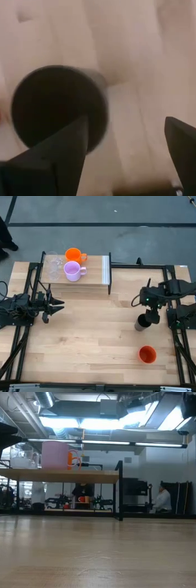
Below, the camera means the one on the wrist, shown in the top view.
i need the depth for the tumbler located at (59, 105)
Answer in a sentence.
The tumbler located at (59, 105) appears at a camera distance of 0.139 metres.
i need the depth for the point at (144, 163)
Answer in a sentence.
The point at (144, 163) appears at a camera distance of 0.271 metres.
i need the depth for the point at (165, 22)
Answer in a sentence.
The point at (165, 22) appears at a camera distance of 0.232 metres.
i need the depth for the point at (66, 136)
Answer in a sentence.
The point at (66, 136) appears at a camera distance of 0.077 metres.
